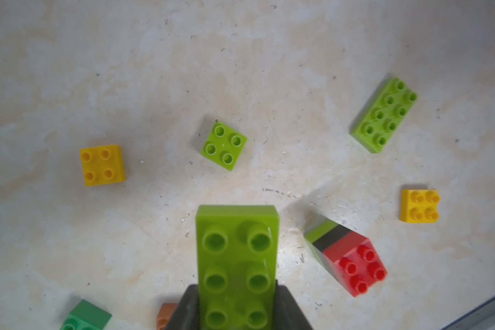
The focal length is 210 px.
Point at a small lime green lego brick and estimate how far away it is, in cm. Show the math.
Location: (224, 144)
Edges: (215, 162), (232, 128)
Apparent size = √((232 − 215)² + (162 − 128)²) = 38 px
Physical size ≈ 3.1 cm
Distance = focal length × physical size / apparent size = 210 × 3.1 / 38 = 17.1 cm
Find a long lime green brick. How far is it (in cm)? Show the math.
Location: (394, 100)
Edges: (371, 105), (399, 125)
Apparent size = √((399 − 371)² + (125 − 105)²) = 34 px
Physical size ≈ 3.1 cm
Distance = focal length × physical size / apparent size = 210 × 3.1 / 34 = 19.1 cm
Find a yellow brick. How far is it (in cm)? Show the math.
Location: (102, 161)
Edges: (82, 168), (122, 162)
Apparent size = √((122 − 82)² + (168 − 162)²) = 40 px
Physical size ≈ 3.4 cm
Distance = focal length × physical size / apparent size = 210 × 3.4 / 40 = 17.9 cm
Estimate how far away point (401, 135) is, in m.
0.205
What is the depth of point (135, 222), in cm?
19.2
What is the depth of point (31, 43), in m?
0.177
